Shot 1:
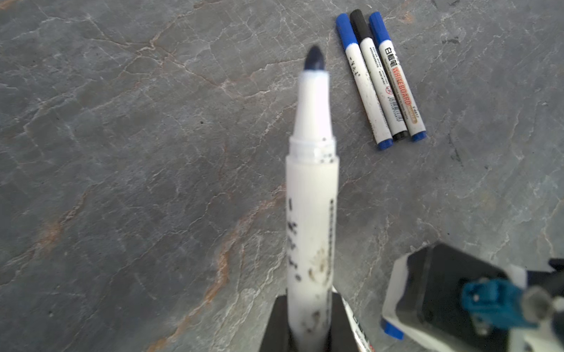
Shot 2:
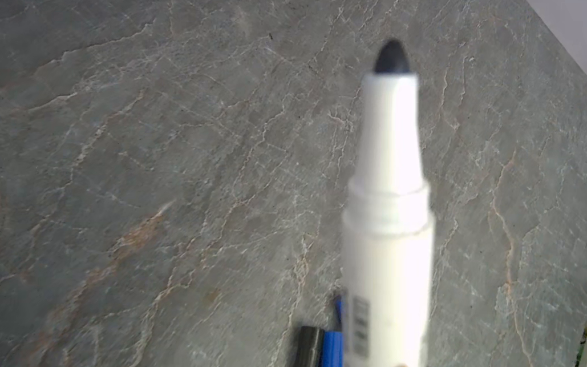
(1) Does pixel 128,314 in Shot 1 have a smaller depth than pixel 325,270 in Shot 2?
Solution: yes
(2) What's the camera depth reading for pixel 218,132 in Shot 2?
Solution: 26.4 cm
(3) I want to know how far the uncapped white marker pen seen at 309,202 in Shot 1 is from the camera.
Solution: 5.6 cm
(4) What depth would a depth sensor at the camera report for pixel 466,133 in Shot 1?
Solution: 24.2 cm
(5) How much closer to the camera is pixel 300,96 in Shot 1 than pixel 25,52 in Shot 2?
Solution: 19.3 cm
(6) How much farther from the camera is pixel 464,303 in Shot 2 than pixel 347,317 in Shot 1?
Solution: 20.7 cm
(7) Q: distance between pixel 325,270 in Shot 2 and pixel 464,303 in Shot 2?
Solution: 11.5 cm
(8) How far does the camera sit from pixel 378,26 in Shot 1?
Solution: 24.4 cm
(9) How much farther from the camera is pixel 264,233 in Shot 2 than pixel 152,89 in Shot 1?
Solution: 4.5 cm
